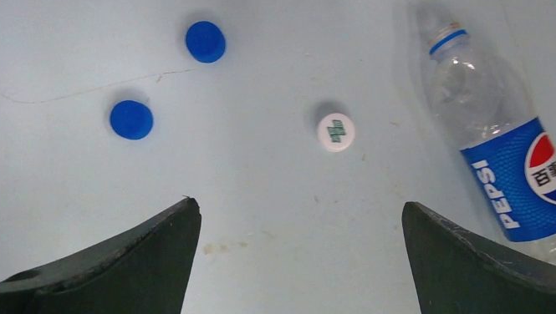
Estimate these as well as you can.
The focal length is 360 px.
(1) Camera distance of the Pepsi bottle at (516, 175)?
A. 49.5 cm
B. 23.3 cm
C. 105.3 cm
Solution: B
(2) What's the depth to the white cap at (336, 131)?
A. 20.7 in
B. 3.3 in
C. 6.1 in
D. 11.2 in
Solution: D
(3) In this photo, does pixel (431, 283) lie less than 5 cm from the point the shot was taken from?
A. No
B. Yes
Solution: A
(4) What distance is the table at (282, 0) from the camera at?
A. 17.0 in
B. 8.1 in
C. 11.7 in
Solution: C
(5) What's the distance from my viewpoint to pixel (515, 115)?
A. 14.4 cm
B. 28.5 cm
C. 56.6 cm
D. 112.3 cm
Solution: B
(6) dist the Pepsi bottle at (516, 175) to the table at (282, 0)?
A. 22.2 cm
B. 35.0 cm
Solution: A
